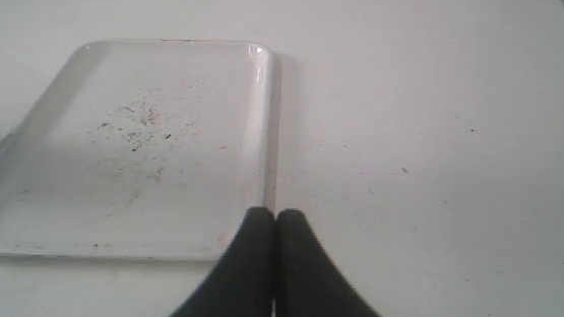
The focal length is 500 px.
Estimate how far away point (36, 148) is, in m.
0.385
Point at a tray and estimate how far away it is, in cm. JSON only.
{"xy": [135, 161], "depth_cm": 37.3}
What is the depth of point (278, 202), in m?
0.342
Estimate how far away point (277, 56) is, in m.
0.502
